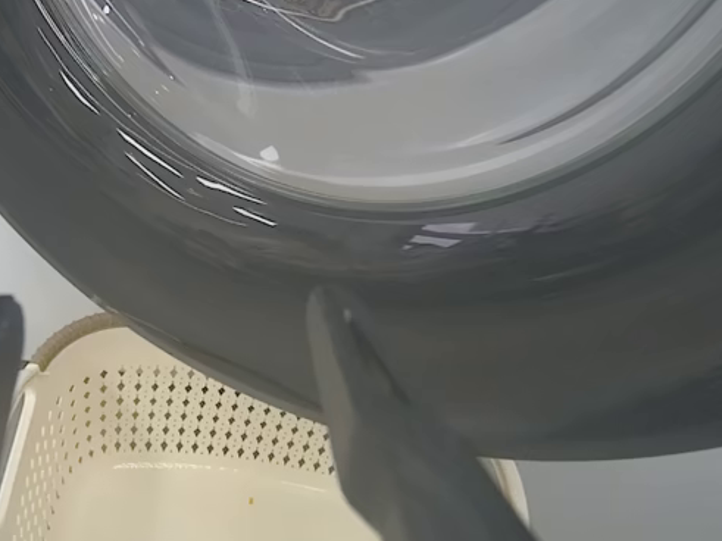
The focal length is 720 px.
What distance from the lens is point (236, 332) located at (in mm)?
342

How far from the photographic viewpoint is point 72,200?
348 mm

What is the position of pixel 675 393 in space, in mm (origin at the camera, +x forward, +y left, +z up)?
(278, -103, -40)

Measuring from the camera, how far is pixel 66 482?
1.611 ft

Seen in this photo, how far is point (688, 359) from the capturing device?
28.0 cm

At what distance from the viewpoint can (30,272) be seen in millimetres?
461

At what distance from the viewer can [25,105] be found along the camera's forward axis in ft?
1.091

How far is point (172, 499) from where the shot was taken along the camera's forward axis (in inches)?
20.55

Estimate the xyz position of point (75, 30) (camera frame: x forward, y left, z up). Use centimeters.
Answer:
(31.9, 13.5, 11.5)

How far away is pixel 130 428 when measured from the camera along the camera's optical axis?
0.512 meters

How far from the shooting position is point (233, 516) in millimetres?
527

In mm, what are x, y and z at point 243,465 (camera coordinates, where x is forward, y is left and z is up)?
(546, 88, -145)
